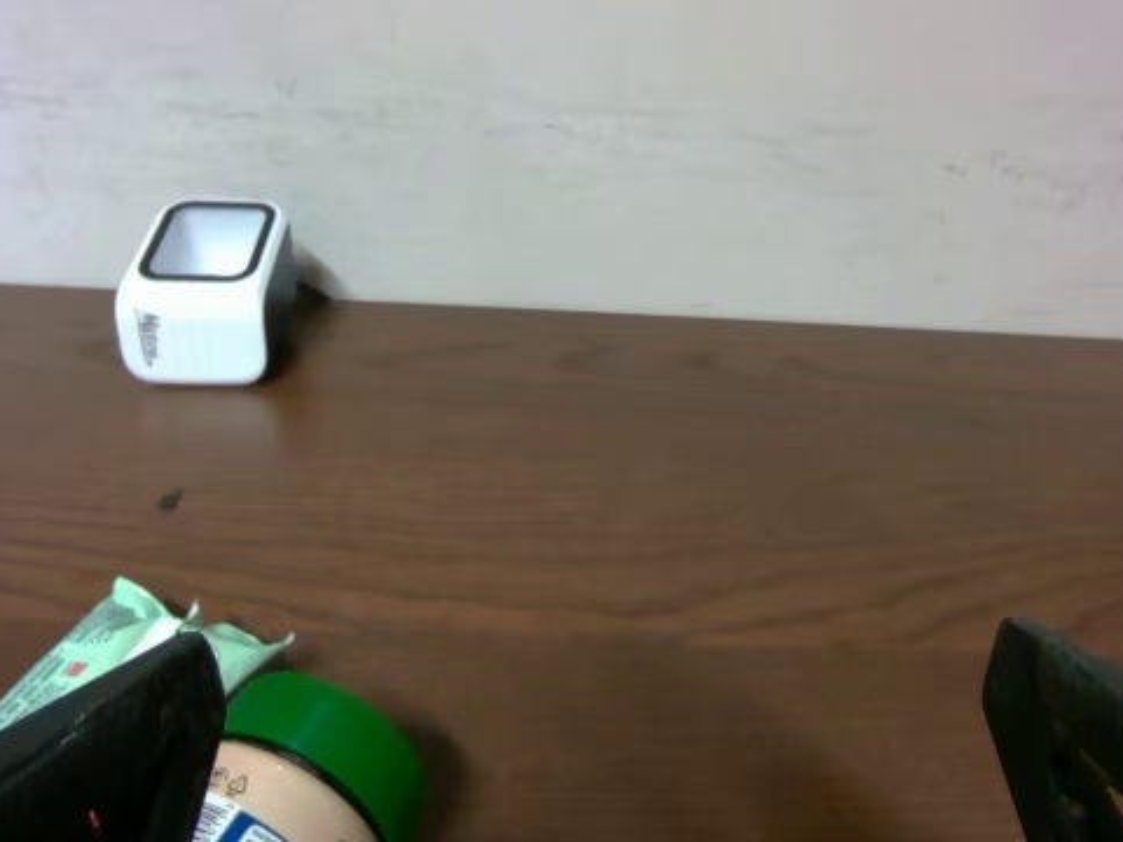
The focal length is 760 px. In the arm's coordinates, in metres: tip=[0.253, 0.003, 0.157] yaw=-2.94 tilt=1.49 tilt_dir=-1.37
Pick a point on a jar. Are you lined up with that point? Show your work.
Jar: at (319, 775)
Spot straight below the gripper: below the picture
Offset right in the picture ≈ -0.066 m
Offset up in the picture ≈ 0.060 m
Picture right, in the arm's axes = (cos(yaw), sin(yaw)) = (cos(-2.94), sin(-2.94)) = (-0.980, -0.200)
Picture up, in the arm's axes = (-sin(yaw), cos(yaw)) = (0.200, -0.980)
Move = offset right × picture right + offset up × picture up = -0.066 × (-0.980, -0.200) + 0.060 × (0.200, -0.980) = (0.077, -0.046) m
New position = tip + move = (0.253, 0.003) + (0.077, -0.046) = (0.330, -0.043) m
Distance to move = √(0.077² + (-0.046)²) = 0.090 m
Lined up (within 0.02 m)? 0.090 ≥ 0.02, so no
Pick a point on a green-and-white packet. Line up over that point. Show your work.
Green-and-white packet: at (132, 623)
Spot straight below the gripper: below the picture
Offset right in the picture ≈ -0.162 m
Offset up in the picture ≈ 0.136 m
Picture right, in the arm's axes = (cos(yaw), sin(yaw)) = (cos(-2.94), sin(-2.94)) = (-0.980, -0.200)
Picture up, in the arm's axes = (-sin(yaw), cos(yaw)) = (0.200, -0.980)
Move = offset right × picture right + offset up × picture up = -0.162 × (-0.980, -0.200) + 0.136 × (0.200, -0.980) = (0.186, -0.101) m
New position = tip + move = (0.253, 0.003) + (0.186, -0.101) = (0.439, -0.098) m
Distance to move = √(0.186² + (-0.101)²) = 0.212 m
Lined up before the move (within 0.02 m)? 0.212 ≥ 0.02, so no
